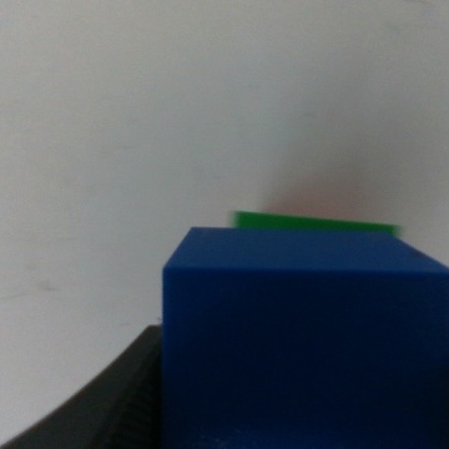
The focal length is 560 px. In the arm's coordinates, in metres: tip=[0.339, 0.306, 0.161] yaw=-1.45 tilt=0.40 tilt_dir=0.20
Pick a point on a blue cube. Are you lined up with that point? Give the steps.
Blue cube: at (308, 338)
Spot straight below the gripper: (296, 373)
Error right in the image: about 0.002 m
Error up in the image: about 0.008 m
Image right, in the arm's axes = (cos(yaw), sin(yaw)) = (cos(-1.45), sin(-1.45)) = (0.121, -0.993)
Image up, in the arm's axes = (-sin(yaw), cos(yaw)) = (0.993, 0.121)
Move = error right * image right + error up * image up = 0.002 * (0.121, -0.993) + 0.008 * (0.993, 0.121) = (0.008, -0.001) m
Goal = tip + move = (0.339, 0.306) + (0.008, -0.001) = (0.347, 0.305) m
Length of the move = sqrt(0.008^2 + (-0.001)^2) = 0.008 m
Lined up (within 0.02 m)? 0.008 < 0.02, so yes
